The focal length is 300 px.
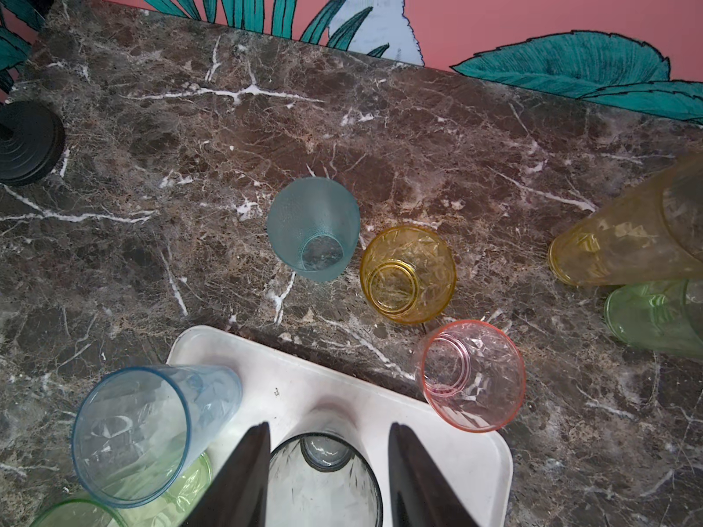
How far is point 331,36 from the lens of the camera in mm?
422

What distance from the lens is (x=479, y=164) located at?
1.281 feet

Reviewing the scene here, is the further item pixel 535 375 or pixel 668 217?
pixel 535 375

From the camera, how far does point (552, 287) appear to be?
1.188 ft

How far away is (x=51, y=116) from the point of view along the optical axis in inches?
14.73

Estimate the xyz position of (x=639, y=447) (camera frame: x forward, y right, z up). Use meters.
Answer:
(0.330, 0.297, -0.179)

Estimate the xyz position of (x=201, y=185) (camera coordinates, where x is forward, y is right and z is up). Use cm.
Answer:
(37.4, -19.9, 9.5)

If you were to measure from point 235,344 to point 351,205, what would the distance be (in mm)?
206

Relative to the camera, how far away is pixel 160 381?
198 millimetres

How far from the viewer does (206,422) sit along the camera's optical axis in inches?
8.43

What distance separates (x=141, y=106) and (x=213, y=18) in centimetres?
16.4

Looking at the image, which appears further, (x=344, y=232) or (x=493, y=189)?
(x=493, y=189)

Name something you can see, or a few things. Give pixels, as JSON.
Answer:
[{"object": "frosted teal glass", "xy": [312, 228]}]

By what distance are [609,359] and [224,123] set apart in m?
0.53

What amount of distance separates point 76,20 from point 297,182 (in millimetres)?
488

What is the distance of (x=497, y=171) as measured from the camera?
0.39 metres

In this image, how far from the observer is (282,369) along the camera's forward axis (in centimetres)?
32.9

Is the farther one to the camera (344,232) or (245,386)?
(245,386)
